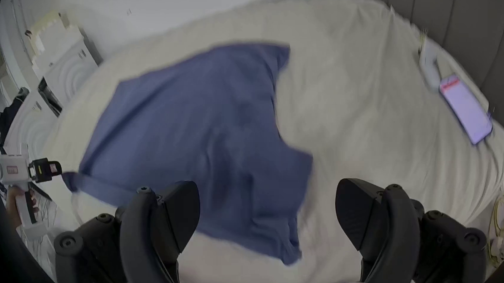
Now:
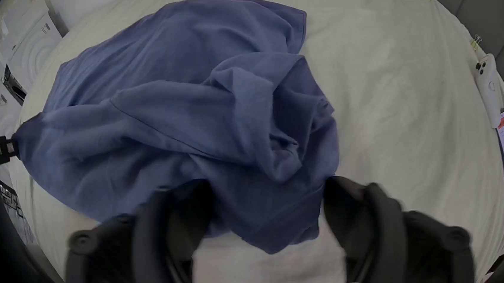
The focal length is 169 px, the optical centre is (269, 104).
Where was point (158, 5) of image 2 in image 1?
[203, 45]
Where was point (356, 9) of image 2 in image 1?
[320, 39]
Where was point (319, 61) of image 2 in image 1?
[294, 69]
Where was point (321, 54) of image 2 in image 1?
[295, 66]
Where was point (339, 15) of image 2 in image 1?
[309, 45]
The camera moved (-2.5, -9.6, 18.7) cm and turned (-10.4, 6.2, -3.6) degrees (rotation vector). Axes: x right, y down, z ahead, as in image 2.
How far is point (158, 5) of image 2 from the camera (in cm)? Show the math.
Same point in image 1: (203, 45)
Lens distortion: too large to triangulate
Depth ≈ 27.2 cm
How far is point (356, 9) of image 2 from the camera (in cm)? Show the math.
Same point in image 1: (320, 39)
Lens distortion: too large to triangulate
Depth ≈ 20.4 cm
